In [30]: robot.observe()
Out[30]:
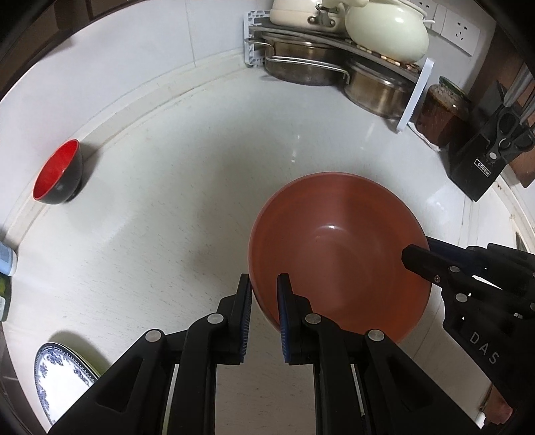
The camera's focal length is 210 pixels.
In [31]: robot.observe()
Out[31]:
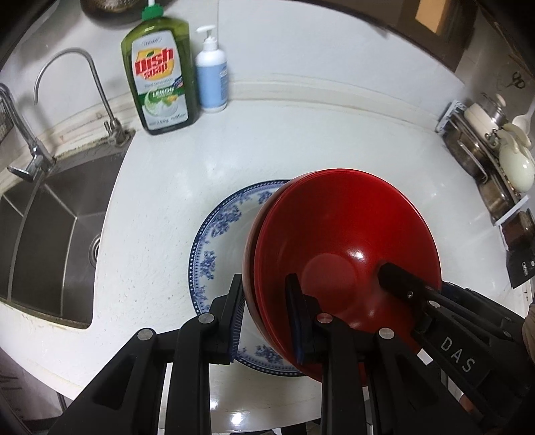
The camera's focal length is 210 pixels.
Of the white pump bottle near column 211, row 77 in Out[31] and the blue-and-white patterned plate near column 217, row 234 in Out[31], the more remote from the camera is the white pump bottle.
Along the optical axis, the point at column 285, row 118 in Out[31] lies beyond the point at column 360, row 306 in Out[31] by 231mm.
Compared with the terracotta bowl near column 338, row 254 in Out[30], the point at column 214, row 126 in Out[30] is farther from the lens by 123mm.
